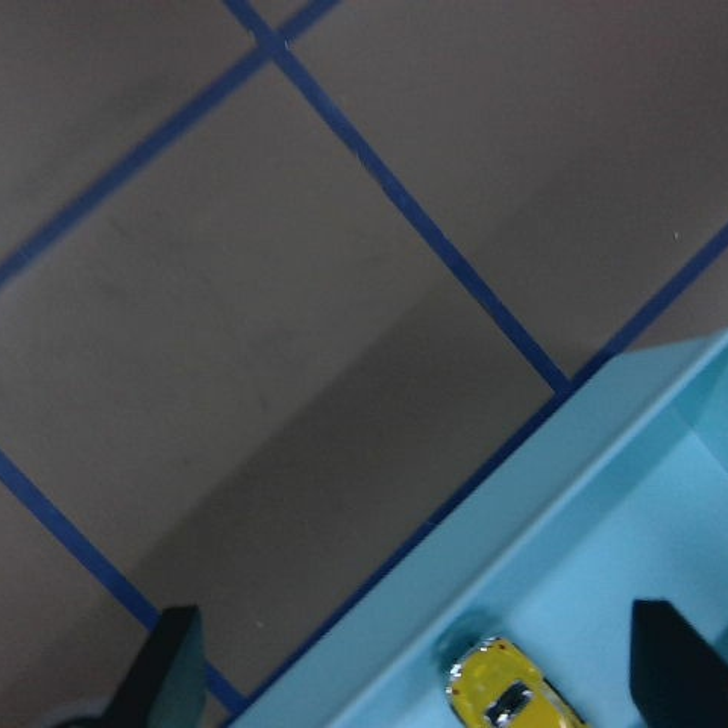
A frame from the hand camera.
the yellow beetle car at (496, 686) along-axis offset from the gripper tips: 18.5 cm
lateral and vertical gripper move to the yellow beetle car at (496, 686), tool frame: 5.6 cm right, then 12.3 cm down
